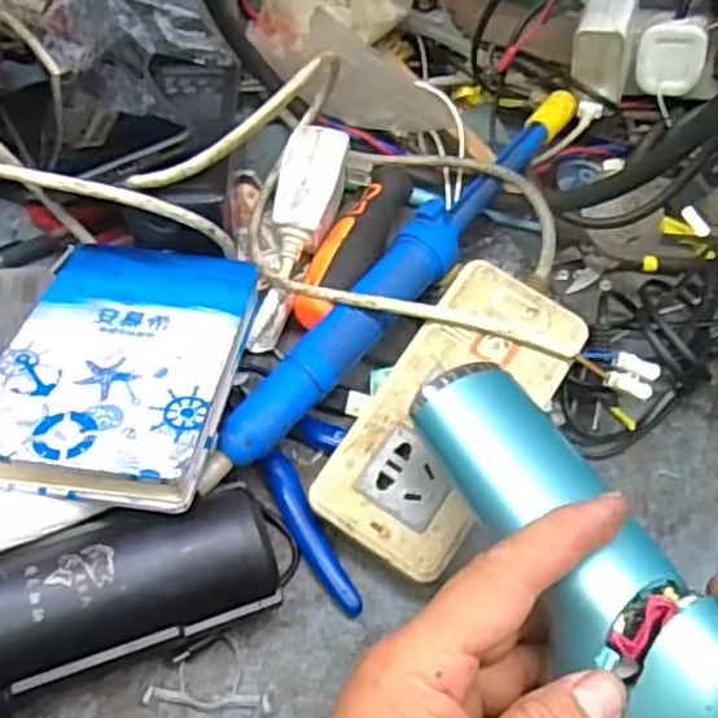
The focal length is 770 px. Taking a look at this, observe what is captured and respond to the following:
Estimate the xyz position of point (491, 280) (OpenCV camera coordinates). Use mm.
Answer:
(65, -38, 377)

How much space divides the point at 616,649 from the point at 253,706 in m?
0.161

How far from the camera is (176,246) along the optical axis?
0.393 meters

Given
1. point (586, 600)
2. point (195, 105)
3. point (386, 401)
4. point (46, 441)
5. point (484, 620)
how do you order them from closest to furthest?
point (484, 620)
point (586, 600)
point (46, 441)
point (386, 401)
point (195, 105)

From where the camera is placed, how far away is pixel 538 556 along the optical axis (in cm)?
23.5

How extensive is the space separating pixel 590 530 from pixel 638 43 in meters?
0.373

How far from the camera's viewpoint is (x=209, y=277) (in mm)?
391

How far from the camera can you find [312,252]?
0.427 metres

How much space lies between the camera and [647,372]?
1.185 ft

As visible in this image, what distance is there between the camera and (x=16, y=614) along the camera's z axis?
287mm

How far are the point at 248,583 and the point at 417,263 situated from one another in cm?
18.1

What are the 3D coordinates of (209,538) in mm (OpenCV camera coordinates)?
(-60, 72, 307)

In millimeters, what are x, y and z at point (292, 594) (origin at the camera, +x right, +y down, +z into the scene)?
(-31, 108, 352)

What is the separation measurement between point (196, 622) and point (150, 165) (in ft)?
0.689

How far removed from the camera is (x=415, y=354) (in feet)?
1.192

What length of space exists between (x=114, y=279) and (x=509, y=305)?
0.196m

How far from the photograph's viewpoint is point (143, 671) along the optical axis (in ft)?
1.081

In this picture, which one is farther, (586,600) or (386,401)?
(386,401)

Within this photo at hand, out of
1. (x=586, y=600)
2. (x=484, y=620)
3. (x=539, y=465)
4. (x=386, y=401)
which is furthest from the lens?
(x=386, y=401)

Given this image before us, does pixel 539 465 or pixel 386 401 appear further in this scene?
pixel 386 401

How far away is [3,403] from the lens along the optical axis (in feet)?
1.043

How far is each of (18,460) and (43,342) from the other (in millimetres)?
68

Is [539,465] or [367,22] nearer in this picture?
[539,465]
